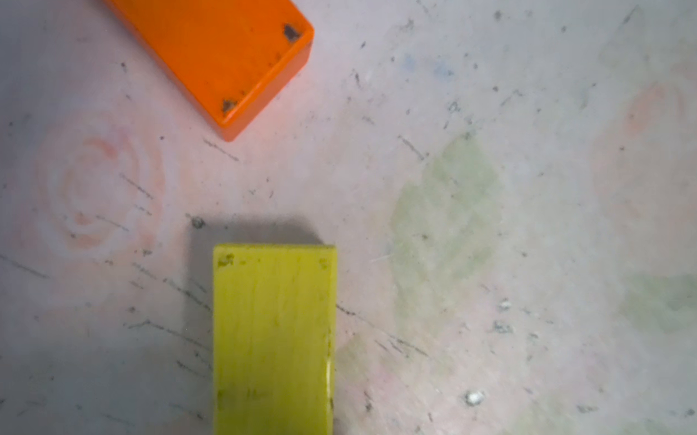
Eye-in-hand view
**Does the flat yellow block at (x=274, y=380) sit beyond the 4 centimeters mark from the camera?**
Yep

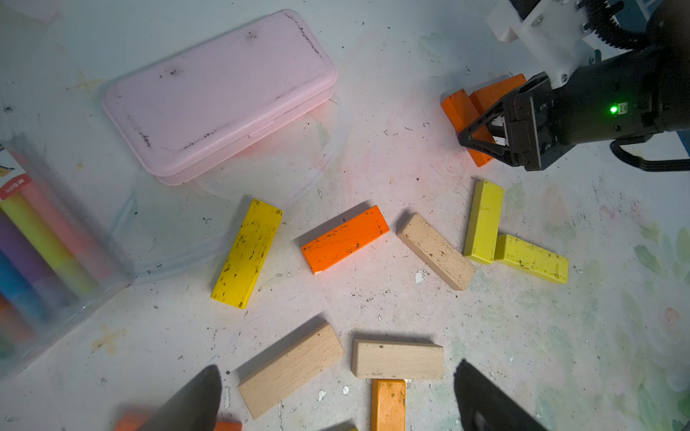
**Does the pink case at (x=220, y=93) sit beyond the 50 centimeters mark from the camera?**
Nope

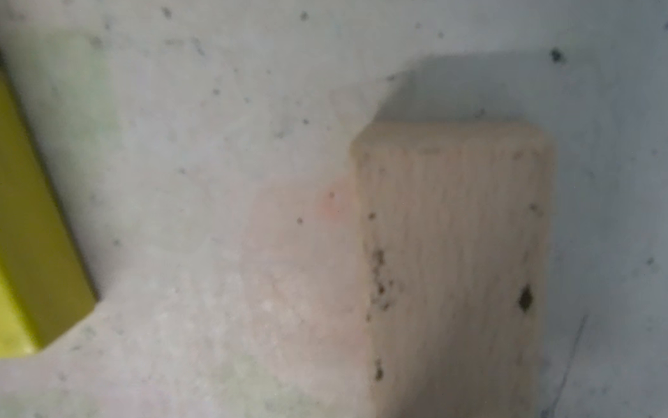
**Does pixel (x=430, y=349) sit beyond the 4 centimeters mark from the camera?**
Yep

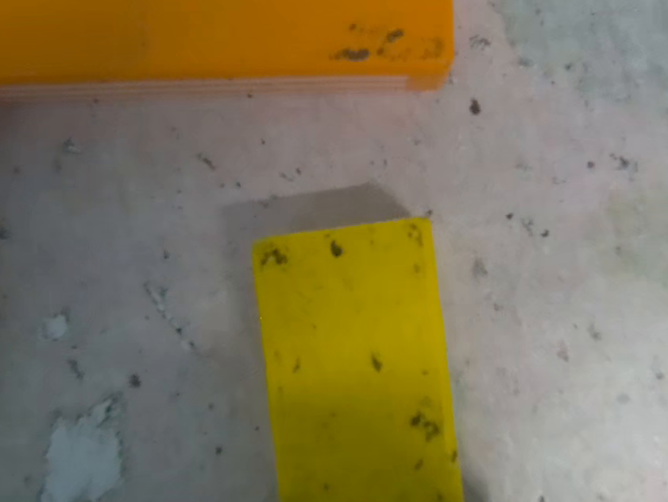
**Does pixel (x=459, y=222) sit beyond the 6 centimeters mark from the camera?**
Yep

